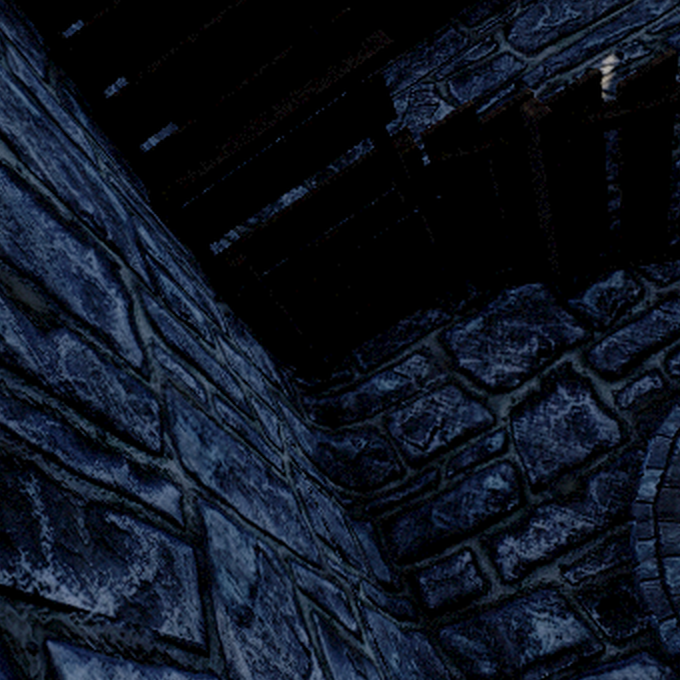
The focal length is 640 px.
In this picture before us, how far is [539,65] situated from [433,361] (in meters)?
3.37

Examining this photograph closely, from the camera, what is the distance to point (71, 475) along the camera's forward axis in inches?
57.7

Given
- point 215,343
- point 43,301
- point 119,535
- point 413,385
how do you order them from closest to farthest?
point 119,535 < point 43,301 < point 215,343 < point 413,385

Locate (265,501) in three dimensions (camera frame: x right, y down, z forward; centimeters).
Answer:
(-34, 73, 278)

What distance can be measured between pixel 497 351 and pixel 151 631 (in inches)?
166

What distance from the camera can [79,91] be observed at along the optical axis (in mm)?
4231

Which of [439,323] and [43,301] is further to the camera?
[439,323]

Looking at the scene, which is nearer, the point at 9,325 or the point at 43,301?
the point at 9,325

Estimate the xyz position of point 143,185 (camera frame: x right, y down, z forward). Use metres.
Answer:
(-1.34, -1.01, 4.40)

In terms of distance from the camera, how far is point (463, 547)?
443 cm

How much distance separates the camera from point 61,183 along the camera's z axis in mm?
2747

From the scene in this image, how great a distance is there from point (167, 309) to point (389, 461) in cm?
251

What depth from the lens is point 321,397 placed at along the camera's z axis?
17.9 feet

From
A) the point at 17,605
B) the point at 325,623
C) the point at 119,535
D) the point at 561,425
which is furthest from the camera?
the point at 561,425

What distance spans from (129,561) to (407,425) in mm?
3814

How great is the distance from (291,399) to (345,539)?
4.61 ft

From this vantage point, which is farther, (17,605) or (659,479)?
(659,479)

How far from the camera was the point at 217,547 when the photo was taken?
78.8 inches

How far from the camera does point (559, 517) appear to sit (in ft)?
14.2

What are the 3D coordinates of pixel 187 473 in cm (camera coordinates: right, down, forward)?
(-53, 47, 214)

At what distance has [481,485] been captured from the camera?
464 centimetres

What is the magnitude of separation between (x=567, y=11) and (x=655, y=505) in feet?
17.2

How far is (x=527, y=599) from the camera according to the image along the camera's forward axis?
161 inches
